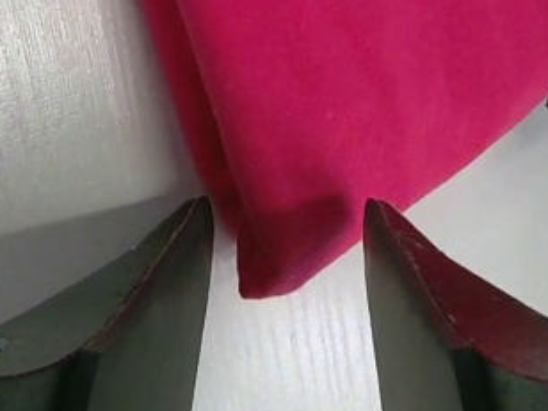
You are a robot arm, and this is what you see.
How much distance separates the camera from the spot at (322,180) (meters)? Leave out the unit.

0.153

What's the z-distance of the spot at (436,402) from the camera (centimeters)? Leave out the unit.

7.9

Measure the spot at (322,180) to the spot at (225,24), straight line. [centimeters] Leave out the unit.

4.2

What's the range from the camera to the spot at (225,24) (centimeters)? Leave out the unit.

13.2

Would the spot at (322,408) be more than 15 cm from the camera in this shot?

yes

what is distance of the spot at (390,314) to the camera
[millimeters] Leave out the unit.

114

